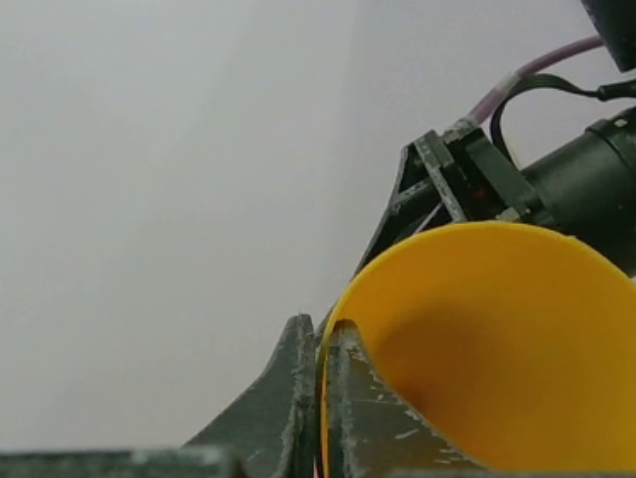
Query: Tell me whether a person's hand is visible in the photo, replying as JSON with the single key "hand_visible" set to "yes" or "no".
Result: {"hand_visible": "no"}
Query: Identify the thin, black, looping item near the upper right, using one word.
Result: Cable
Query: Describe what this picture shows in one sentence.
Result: A robot gripper's worn dark fingers pinch the rim of a smooth, rounded yellow container, with black machinery and wires at the upper right against a plain pale grey background.
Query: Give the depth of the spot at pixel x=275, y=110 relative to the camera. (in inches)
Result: 27.2in
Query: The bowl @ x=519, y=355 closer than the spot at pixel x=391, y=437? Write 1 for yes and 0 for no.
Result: 0
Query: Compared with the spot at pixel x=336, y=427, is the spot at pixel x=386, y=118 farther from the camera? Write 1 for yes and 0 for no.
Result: 1
